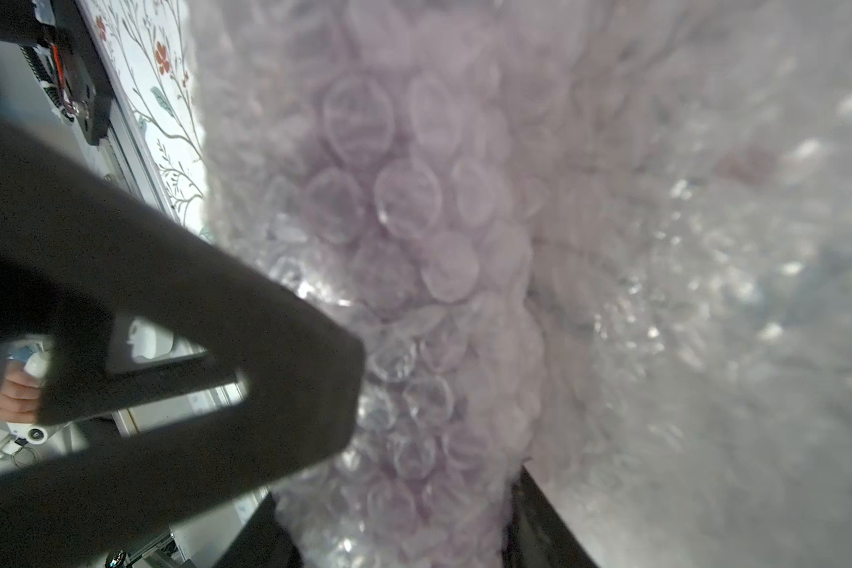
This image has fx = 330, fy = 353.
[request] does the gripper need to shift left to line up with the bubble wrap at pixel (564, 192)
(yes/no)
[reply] no
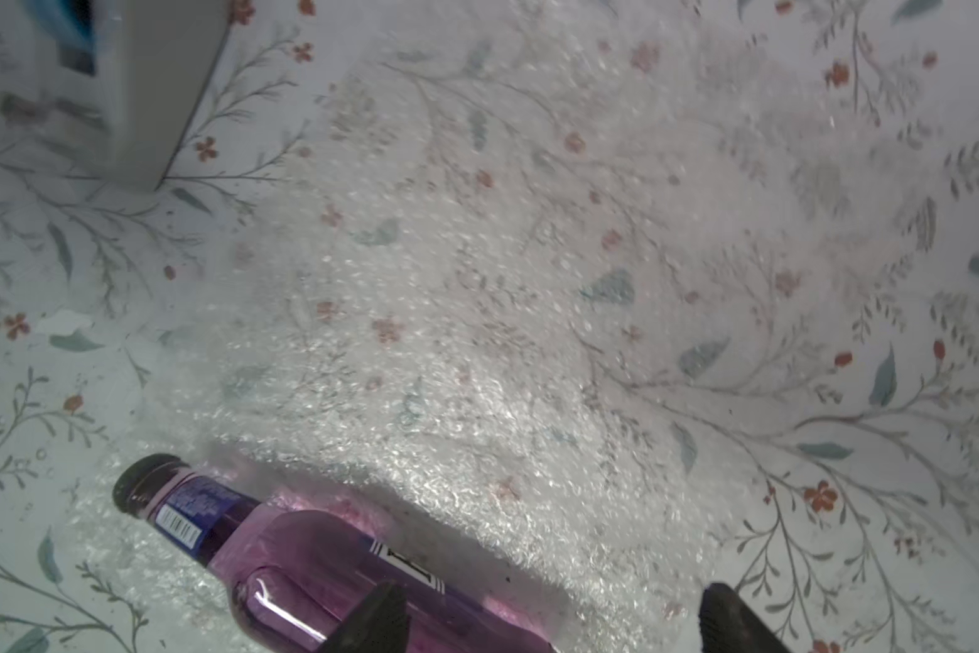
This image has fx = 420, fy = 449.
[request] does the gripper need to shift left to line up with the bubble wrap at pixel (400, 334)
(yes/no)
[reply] yes
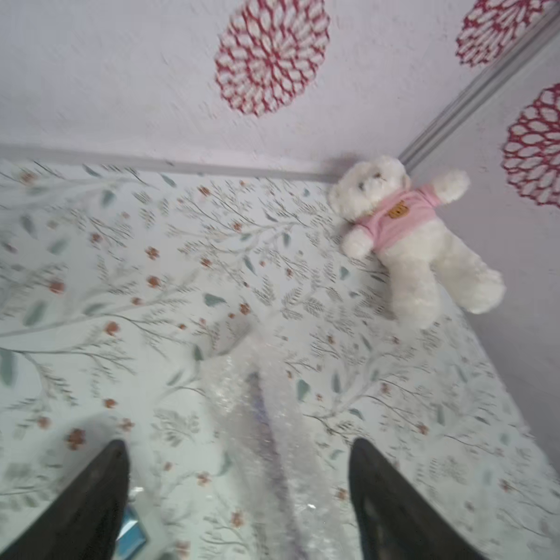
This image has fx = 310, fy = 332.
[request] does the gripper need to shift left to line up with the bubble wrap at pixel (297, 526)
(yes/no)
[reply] no
